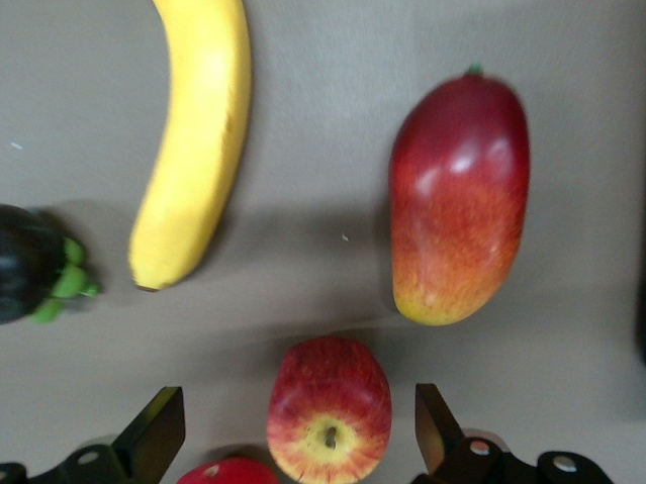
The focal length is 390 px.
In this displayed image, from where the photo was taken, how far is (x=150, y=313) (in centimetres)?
24.3

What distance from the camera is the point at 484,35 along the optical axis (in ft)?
0.65

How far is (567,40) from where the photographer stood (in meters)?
0.20

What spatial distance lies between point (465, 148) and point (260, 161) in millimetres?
110

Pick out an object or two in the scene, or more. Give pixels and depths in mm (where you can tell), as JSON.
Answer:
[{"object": "apple", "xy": [329, 423], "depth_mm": 186}, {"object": "plain red round fruit", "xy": [227, 472]}, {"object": "banana", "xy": [197, 140], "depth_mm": 180}, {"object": "red-and-yellow mango-like fruit", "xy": [460, 201], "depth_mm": 162}, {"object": "green stalk", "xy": [71, 283], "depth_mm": 215}]

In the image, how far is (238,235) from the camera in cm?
22.9

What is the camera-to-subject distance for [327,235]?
22.6 cm

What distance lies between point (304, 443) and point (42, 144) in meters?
0.22

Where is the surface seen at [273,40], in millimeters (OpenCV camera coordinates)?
(-26, -104, 203)

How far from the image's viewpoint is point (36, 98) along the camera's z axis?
215 millimetres

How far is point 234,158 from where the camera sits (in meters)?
0.20

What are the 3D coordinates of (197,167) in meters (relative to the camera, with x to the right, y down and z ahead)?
(-0.059, -0.035, 0.183)

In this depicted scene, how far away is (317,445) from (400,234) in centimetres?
10.9

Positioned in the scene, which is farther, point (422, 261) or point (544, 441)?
point (544, 441)

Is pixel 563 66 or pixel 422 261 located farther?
pixel 563 66

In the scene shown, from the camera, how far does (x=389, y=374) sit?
0.24m

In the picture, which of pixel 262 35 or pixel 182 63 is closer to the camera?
pixel 182 63

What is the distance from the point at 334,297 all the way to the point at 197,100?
0.425 ft
